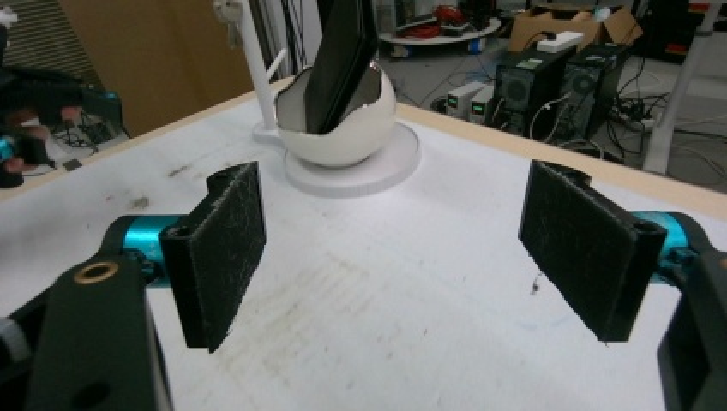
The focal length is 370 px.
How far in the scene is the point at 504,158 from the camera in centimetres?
42.6

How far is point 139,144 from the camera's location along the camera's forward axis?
577mm

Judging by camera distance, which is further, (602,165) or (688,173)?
(688,173)

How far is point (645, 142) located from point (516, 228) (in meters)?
1.66

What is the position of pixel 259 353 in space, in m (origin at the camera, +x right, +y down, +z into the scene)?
(-0.074, 0.106, 0.265)

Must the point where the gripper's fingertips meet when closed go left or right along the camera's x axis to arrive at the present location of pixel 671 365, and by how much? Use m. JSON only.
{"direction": "right", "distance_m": 0.048}

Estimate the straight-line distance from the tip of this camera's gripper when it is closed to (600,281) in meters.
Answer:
0.05

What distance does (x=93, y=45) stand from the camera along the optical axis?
1579mm

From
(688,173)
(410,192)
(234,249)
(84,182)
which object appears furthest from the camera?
(688,173)

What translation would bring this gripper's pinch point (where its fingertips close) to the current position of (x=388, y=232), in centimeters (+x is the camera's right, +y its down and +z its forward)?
(1.5, 1.9, 23.9)

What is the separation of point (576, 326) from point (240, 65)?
6.621 feet

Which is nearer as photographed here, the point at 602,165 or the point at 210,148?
the point at 602,165

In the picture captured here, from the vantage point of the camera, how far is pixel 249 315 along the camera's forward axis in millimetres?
292

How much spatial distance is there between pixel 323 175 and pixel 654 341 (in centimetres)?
31.8

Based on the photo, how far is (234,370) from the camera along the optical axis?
0.26m

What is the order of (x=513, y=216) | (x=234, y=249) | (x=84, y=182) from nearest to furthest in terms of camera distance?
(x=234, y=249) < (x=513, y=216) < (x=84, y=182)

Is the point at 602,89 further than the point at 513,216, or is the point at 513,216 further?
the point at 602,89

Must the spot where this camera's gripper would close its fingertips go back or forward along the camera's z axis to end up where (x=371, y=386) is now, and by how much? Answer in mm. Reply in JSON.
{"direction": "forward", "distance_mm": 125}

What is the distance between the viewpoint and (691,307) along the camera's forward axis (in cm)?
6.6

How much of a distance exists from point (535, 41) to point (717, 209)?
1.57 m

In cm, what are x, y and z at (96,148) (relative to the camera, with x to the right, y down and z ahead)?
(-139.1, -29.7, 193.3)

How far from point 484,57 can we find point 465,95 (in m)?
1.12

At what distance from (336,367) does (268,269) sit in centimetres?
11.6

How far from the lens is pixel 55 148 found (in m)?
1.94

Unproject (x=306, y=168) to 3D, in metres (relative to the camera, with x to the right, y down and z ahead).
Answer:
(-0.066, -0.042, 0.435)

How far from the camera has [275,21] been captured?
166.7 cm

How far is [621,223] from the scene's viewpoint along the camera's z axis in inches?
2.87
